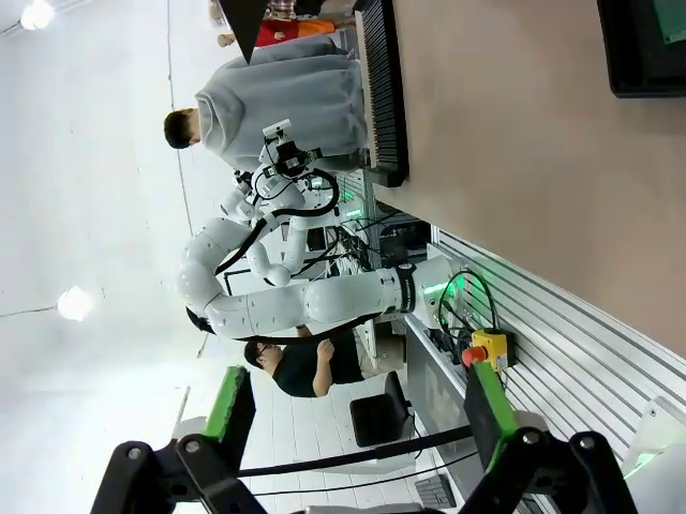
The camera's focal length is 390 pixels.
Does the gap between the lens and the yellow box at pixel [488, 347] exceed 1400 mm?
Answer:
No.
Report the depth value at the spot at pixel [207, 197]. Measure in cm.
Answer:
491.6 cm.
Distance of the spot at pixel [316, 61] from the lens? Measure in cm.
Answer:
142.5 cm.
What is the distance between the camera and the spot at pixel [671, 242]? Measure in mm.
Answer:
211 mm.
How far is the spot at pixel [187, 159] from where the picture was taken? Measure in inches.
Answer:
183.0 in.
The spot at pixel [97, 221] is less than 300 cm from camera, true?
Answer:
No.
